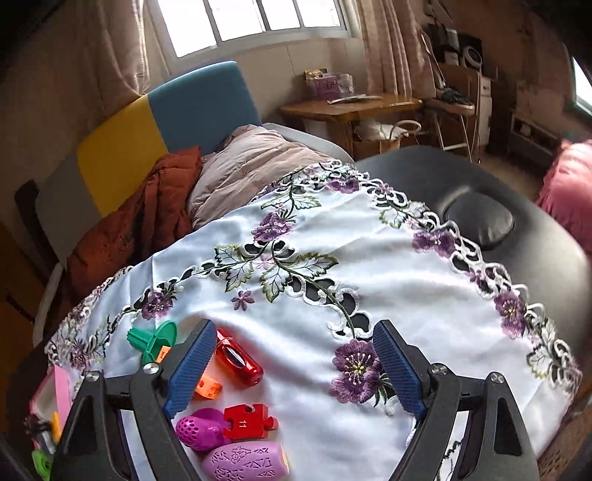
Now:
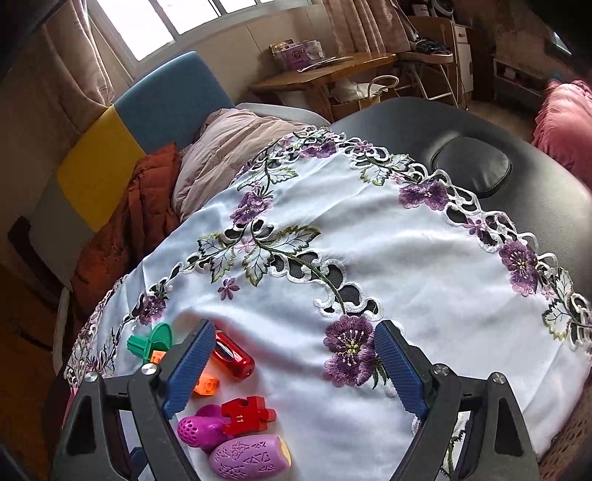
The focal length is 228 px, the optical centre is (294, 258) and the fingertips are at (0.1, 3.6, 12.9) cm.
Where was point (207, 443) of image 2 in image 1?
[205, 444]
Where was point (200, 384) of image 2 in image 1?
[204, 387]
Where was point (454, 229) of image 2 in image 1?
[457, 276]
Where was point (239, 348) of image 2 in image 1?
[250, 357]
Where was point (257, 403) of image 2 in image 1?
[263, 411]
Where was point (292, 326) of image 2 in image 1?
[303, 344]
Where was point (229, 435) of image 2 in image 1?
[228, 439]
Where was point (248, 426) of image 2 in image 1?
[251, 432]
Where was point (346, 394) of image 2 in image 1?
[349, 410]
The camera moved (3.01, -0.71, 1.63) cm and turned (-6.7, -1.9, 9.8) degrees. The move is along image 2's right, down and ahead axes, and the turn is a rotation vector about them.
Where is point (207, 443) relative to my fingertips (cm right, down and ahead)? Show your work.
In image 1: (205, 444)
Lens distortion: too large to triangulate
Estimated depth ≈ 13.4 cm
Right of the camera ≈ -7.4 cm
Down from the camera ≈ 15.6 cm
From the fingertips = (right, down, depth) − fingertips = (-7.4, 15.6, 13.4) − (0.1, 3.6, 12.9) = (-7.5, 12.0, 0.5) cm
If I closed now, would that point be between the fingertips? no
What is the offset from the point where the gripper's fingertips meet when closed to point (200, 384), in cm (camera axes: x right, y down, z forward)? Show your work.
In image 1: (204, 387)
Lens distortion: too large to triangulate
Estimated depth ≈ 17.7 cm
Right of the camera ≈ -8.9 cm
Down from the camera ≈ 11.9 cm
From the fingertips = (right, down, depth) − fingertips = (-8.9, 11.9, 17.7) − (0.1, 3.6, 12.9) = (-9.0, 8.3, 4.8) cm
If I closed now, would that point be between the fingertips? no
